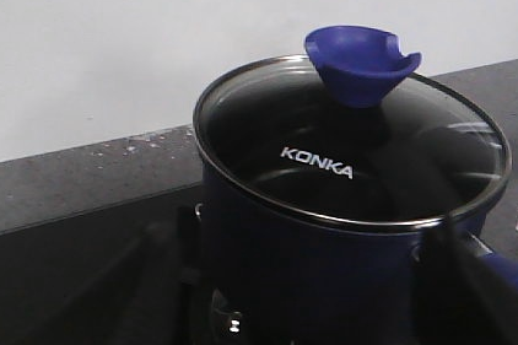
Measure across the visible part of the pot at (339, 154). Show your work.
Actual size ~ 15.5 cm
Edges: (244, 313), (407, 57)
Apparent size = sqrt((407 - 244)**2 + (313 - 57)**2) = 303 px
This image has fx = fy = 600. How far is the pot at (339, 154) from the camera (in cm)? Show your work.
Depth = focal length * actual size / apparent size = 600 * 15.5 / 303 = 30.7 cm
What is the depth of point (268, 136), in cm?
30.2
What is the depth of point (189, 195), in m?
0.496
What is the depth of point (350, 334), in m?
0.296
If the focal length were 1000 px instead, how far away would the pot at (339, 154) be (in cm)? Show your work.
Depth = focal length * actual size / apparent size = 1000 * 15.5 / 303 = 51.2 cm
